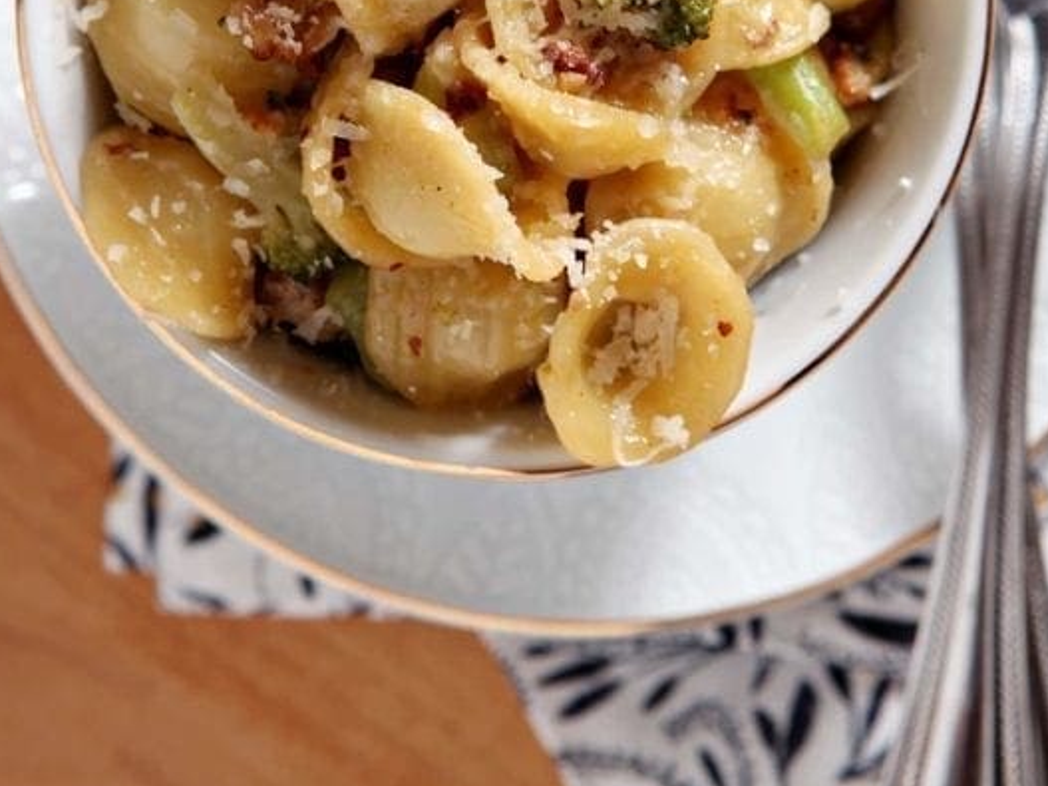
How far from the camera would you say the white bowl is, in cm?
about 38.0 cm
